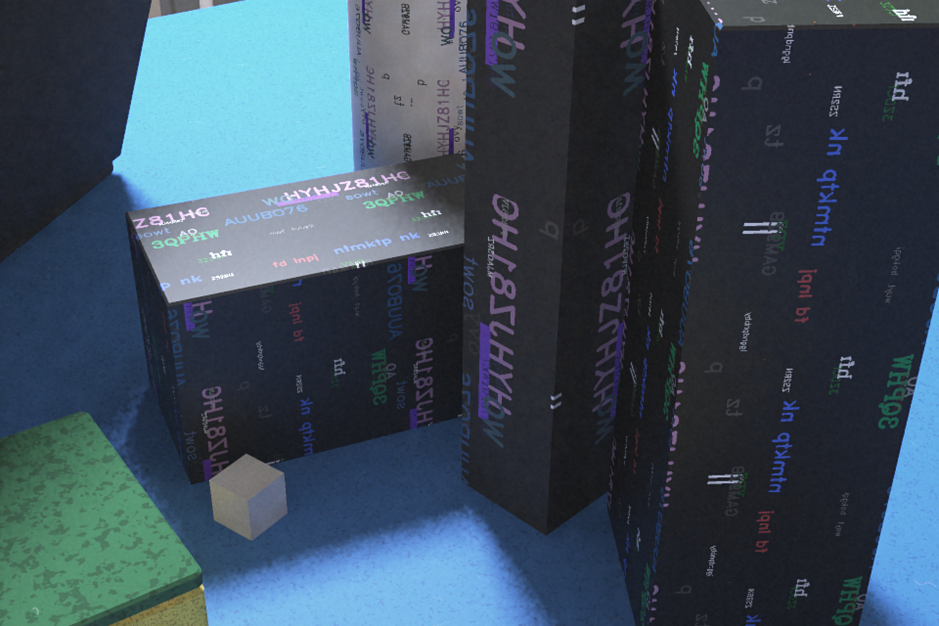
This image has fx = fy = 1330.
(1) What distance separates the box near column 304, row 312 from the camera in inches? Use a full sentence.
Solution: From the lens, the box near column 304, row 312 is about 17.6 inches away.
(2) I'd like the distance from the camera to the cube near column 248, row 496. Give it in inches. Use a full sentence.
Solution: Seen from the camera, the cube near column 248, row 496 lies at a depth of 17.1 inches.
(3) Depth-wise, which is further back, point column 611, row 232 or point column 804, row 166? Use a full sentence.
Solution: Depth comparison of point column 611, row 232 and point column 804, row 166: the farther is point column 611, row 232.
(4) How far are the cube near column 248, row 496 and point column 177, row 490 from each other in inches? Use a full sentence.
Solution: A straight line from the cube near column 248, row 496 to point column 177, row 490 would be 1.6 inches long.
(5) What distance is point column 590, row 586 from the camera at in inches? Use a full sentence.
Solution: Point column 590, row 586 lies at roughly 16.7 inches from the camera.
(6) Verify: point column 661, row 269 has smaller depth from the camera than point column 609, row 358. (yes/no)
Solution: Yes.
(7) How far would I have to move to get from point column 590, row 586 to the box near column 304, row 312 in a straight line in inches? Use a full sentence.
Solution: A string stretched from point column 590, row 586 to the box near column 304, row 312 would measure 5.1 inches.
